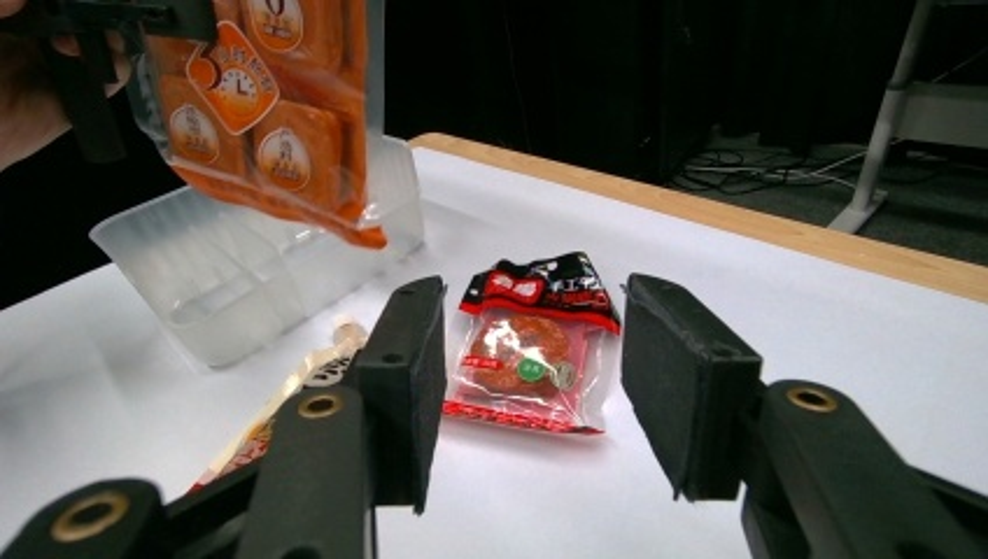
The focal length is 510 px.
Could a parallel gripper set to 50 millimetres close around the small packet located at (x=530, y=383)?
Answer: no
I'd like the distance from the camera to the small packet located at (x=530, y=383).
Answer: 294 millimetres
